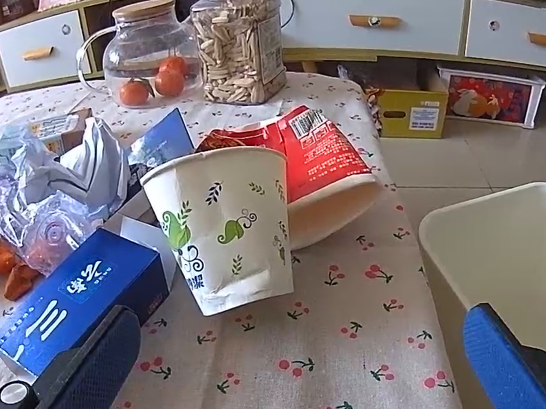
the paper cup is the destination; in depth from the camera, the white trash bin @ (528, 251) goes closer
In the photo, the white trash bin @ (528, 251) appears, relative to the paper cup, more to the right.
